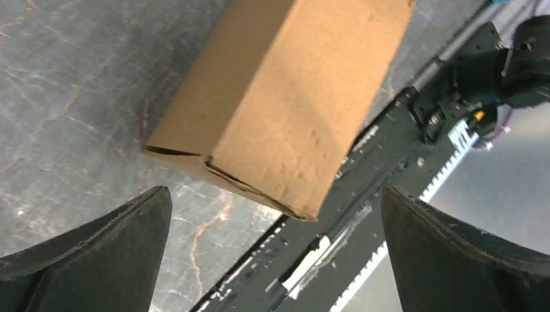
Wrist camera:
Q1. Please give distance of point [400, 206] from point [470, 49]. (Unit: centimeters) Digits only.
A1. 45.5

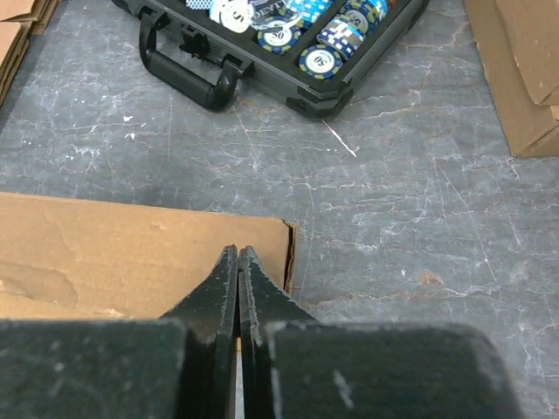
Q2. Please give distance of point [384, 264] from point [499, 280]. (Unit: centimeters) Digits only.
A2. 9.6

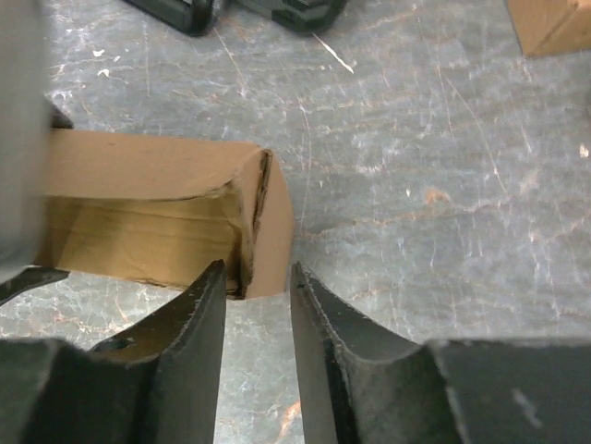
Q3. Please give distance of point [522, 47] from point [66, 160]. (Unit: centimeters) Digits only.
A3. 38.3

